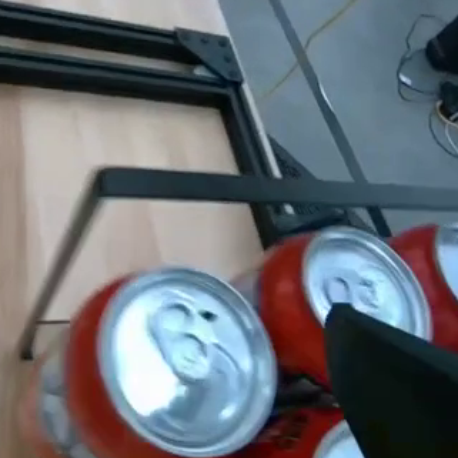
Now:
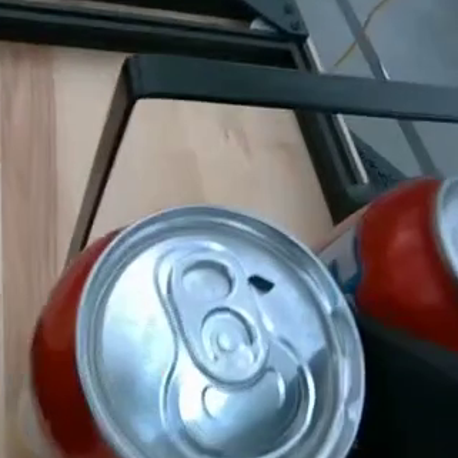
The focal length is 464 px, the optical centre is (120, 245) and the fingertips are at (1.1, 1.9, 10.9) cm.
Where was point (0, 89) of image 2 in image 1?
out of view
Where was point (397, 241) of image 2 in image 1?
[280, 286]
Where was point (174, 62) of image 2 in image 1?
[131, 174]
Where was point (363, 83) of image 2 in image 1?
[268, 182]
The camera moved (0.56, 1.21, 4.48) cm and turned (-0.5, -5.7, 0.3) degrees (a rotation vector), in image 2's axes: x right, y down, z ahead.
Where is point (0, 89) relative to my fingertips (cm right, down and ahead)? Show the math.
Same point in image 1: out of view, so can't triangulate
Depth by eye ≈ 30.4 cm
Right of the camera = (x − centre x) × depth ÷ focal length = (0 − 120) × 30.4 ÷ 464 = -7.9 cm
Down from the camera = (y − centre y) × depth ÷ focal length = (89 − 245) × 30.4 ÷ 464 = -10.2 cm
Offset = (right, down, depth) − fingertips = (-7.9, -10.2, 30.4) − (1.1, 1.9, 10.9) = (-9.0, -12.1, 19.5) cm
Between the fingers? no
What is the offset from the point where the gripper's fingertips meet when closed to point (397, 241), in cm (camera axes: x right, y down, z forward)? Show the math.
Same point in image 1: (280, 286)
Lens distortion: small
Without the rotation = (280, 286) rotated by (0.5, 5.7, -0.3) degrees = (334, 283)
Shift in x = 334 − 397 = -63 px
Pixels from centre = 334 − 120 = 214 px
Depth = (focal length × move right − pixels from centre × move ahead) ÷ shift = (464 × 0.56 − 214 × 4.48) ÷ (-63) = (259.84 − 958.72) ÷ (-63) = -698.88 ÷ (-63) = 11.1 cm
Right of the camera = (x − centre x) × depth ÷ focal length = (397 − 120) × 11.1 ÷ 464 = 6.6 cm
Down from the camera = (y − centre y) × depth ÷ focal length = (241 − 245) × 11.1 ÷ 464 = -0.1 cm
Offset = (right, down, depth) − fingertips = (6.6, -0.1, 11.1) − (1.1, 1.9, 10.9) = (5.5, -2.0, 0.2) cm
Between the fingers? no
